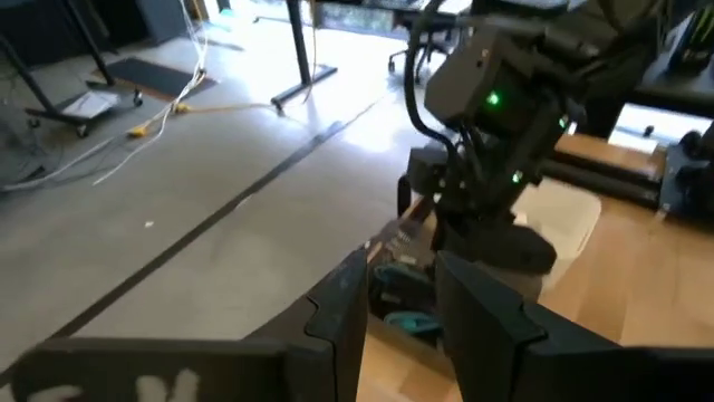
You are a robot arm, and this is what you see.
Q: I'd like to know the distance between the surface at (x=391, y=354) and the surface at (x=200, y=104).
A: approx. 309.7 cm
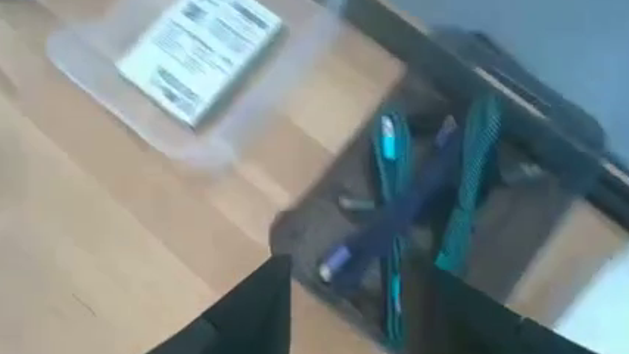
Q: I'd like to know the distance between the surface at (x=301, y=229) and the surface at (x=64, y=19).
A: approx. 28.6 cm
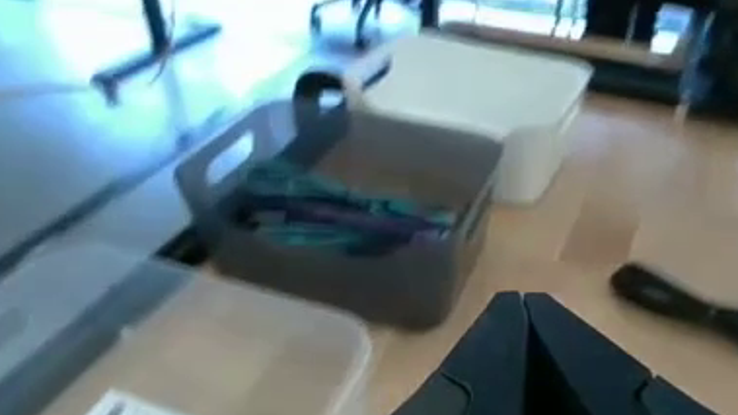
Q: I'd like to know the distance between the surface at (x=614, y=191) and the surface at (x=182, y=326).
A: approx. 36.3 cm
